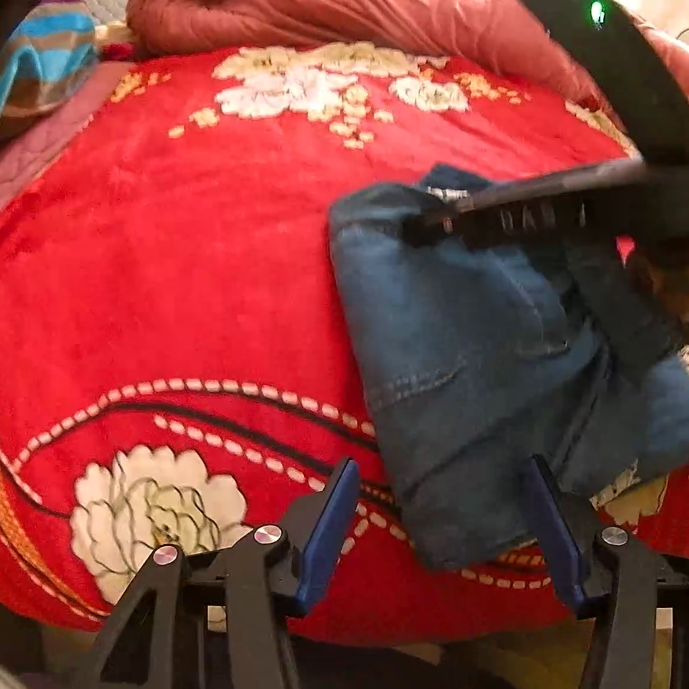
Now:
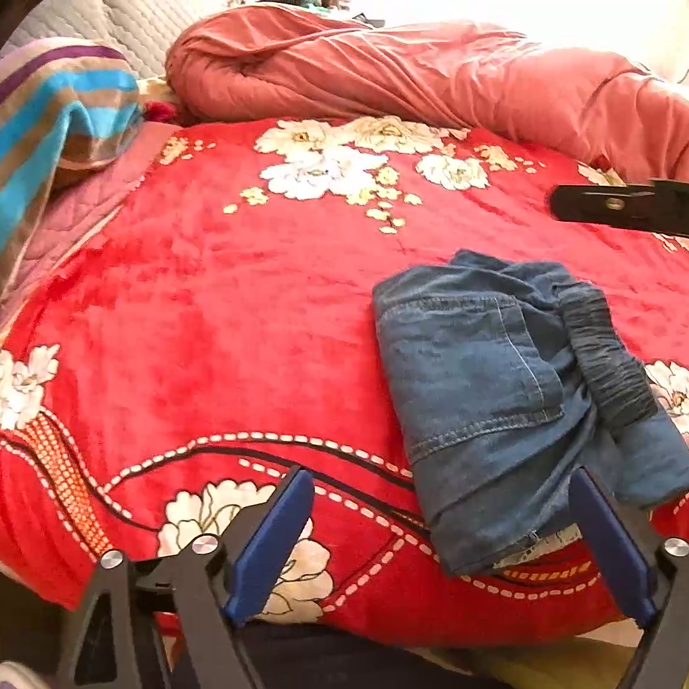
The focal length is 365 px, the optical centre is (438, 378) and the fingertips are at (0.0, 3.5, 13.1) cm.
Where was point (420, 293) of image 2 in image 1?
[386, 211]
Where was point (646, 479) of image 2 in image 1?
[664, 437]
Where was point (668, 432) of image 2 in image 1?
[684, 382]
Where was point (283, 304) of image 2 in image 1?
[224, 224]
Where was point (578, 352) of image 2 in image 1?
[577, 276]
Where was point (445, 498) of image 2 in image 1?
[421, 461]
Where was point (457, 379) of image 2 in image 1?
[432, 307]
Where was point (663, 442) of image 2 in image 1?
[680, 393]
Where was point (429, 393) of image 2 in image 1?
[396, 323]
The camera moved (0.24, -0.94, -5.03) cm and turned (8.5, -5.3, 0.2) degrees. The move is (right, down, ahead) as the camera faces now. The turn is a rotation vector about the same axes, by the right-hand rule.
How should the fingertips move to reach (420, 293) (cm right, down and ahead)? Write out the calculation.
In image 1: (386, 211)
Lens distortion: too large to triangulate
Depth by eye ≈ 23.4 cm
Right of the camera = (x - centre x) · depth / focal length = (420 - 438) · 23.4 / 365 = -1.2 cm
Down from the camera = (y - centre y) · depth / focal length = (293 - 378) · 23.4 / 365 = -5.4 cm
Offset = (right, down, depth) - fingertips = (-1.2, -5.4, 23.4) - (0.0, 3.5, 13.1) = (-1.2, -8.9, 10.3) cm
Is that point where the fingertips would close? no
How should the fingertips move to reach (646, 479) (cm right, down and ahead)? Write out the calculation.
In image 1: (664, 437)
Lens distortion: large, but it has little effect on this depth
With the camera's turn undone = (664, 437) rotated by (-8.5, 5.3, -0.2) degrees = (724, 499)
Shift in x = 724 - 646 = 78 px
Pixels from centre = 724 - 438 = 286 px
Depth = (focal length · move right - pixels from centre · move ahead) / shift = (365 · 0.24 - 286 · (-5.03)) / 78 = (87.6 - (-1438.58)) / 78 = 1526.18 / 78 = 19.6 cm
Right of the camera ≈ 13.0 cm
Down from the camera ≈ 6.4 cm
Offset = (right, down, depth) - fingertips = (13.0, 6.4, 19.6) - (0.0, 3.5, 13.1) = (13.0, 2.9, 6.5) cm
Is that point where the fingertips would close? no
